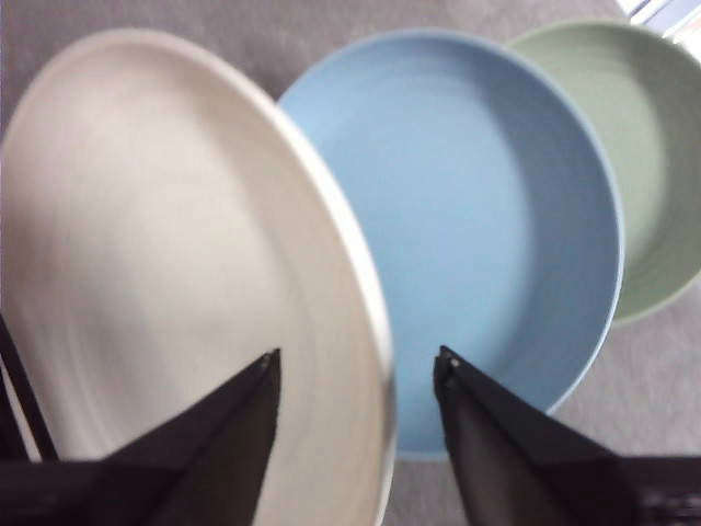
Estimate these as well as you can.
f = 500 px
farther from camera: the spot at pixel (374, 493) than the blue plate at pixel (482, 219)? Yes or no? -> no
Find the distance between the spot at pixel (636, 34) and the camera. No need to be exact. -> around 31 cm
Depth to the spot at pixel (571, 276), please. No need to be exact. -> around 22 cm
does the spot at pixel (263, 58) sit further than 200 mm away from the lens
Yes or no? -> yes
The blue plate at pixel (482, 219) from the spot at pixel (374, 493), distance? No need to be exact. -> around 15 cm
